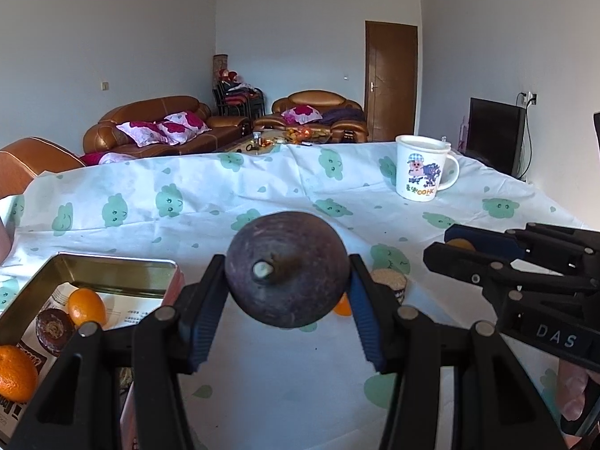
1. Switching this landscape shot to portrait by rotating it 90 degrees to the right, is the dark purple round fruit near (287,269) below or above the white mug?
Above
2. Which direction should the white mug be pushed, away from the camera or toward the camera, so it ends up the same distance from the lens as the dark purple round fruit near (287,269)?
Toward the camera
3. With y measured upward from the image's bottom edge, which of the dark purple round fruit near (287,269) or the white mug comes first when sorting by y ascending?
The dark purple round fruit
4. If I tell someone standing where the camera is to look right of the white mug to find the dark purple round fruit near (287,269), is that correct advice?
No
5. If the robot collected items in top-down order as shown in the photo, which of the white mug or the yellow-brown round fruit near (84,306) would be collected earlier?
The white mug
